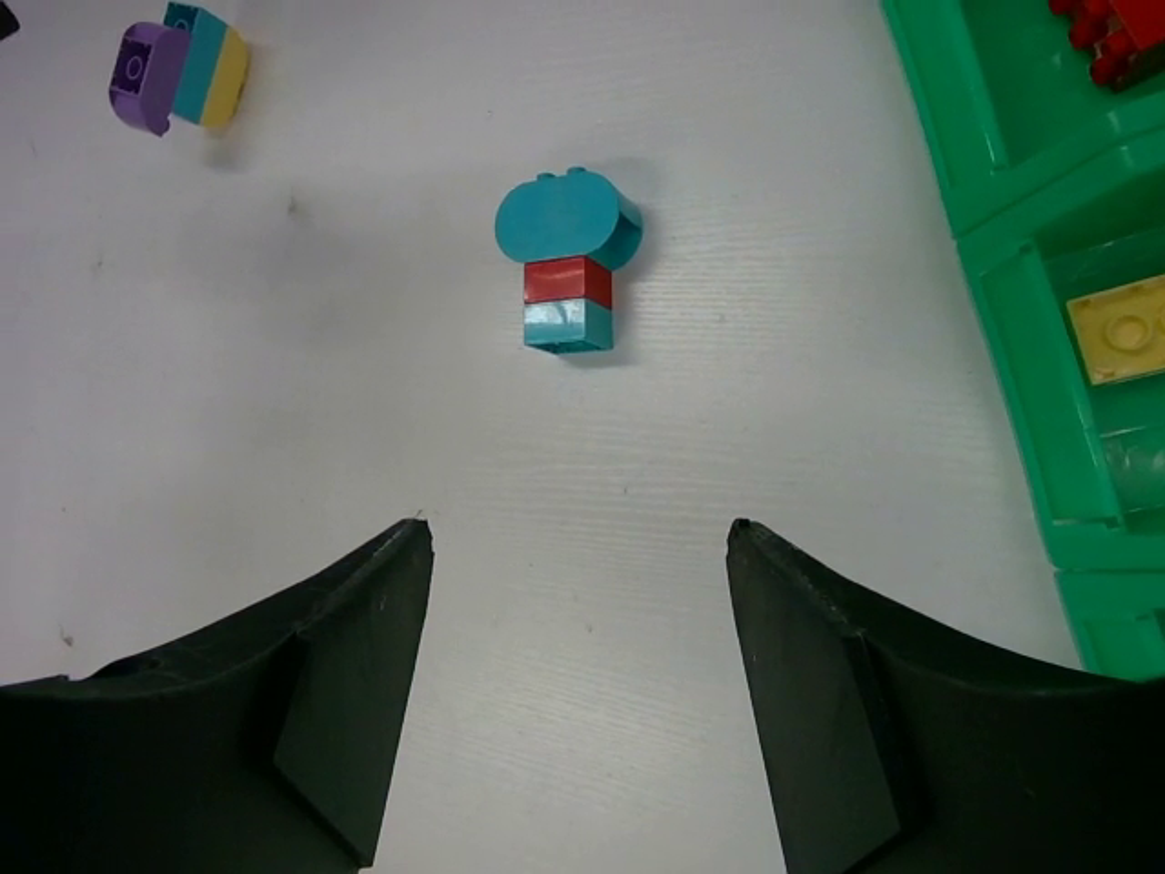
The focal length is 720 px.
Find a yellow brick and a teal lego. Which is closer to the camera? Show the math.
Yellow brick: at (1118, 323), depth ≈ 24.7 cm
Teal lego: at (559, 326), depth ≈ 32.0 cm
Compare the depths: 24.7 < 32.0
Closer: yellow brick
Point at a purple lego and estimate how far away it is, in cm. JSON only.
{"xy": [151, 59], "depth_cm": 40.4}
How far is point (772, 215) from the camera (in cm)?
31.4
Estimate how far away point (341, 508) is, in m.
0.410
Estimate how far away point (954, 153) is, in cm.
25.1
